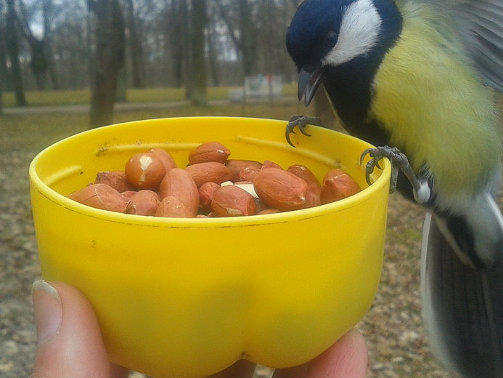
> quick q: the spot at (241, 230) under 3 in from the cam? Reply YES or NO.
NO
> In this image, is the yellow plastic bowl over 4 in away from the camera? Reply YES or NO.
YES
> What's the distance between the spot at (331, 241) and the yellow plastic bowl @ (212, 260)?
around 1.3 in
> I'd like the distance from the camera to the spot at (268, 280).
around 6.9 in
> How far away does the spot at (210, 241) sit from the point where this was shot?
around 6.6 in
